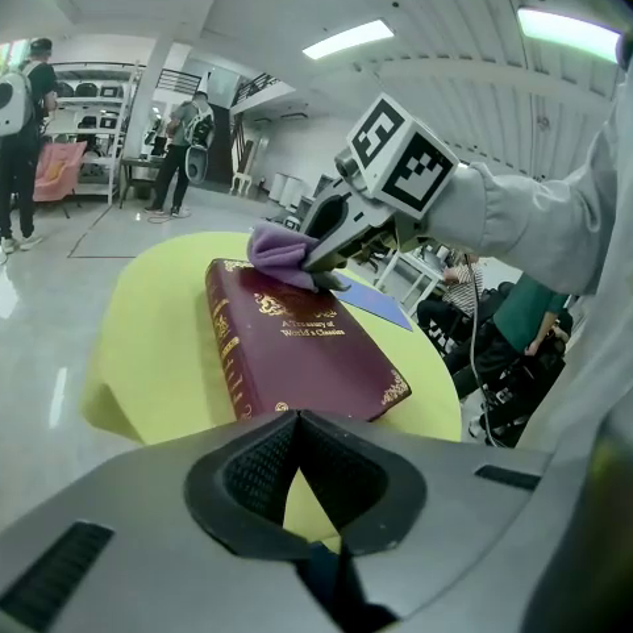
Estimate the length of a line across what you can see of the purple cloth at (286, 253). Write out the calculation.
Real size ~ 6.1 cm
Endpoints: (278, 279), (294, 230)
Apparent size = sqrt((294 - 278)**2 + (279 - 230)**2) = 52 px
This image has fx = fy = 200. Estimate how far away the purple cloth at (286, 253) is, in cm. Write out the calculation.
Depth = focal length * real size / apparent size = 200 * 6.1 / 52 = 23.5 cm
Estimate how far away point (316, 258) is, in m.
0.219
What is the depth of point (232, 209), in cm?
393.5
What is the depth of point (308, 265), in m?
0.230
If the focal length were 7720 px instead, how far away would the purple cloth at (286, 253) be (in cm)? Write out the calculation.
Depth = focal length * real size / apparent size = 7720 * 6.1 / 52 = 905.6 cm
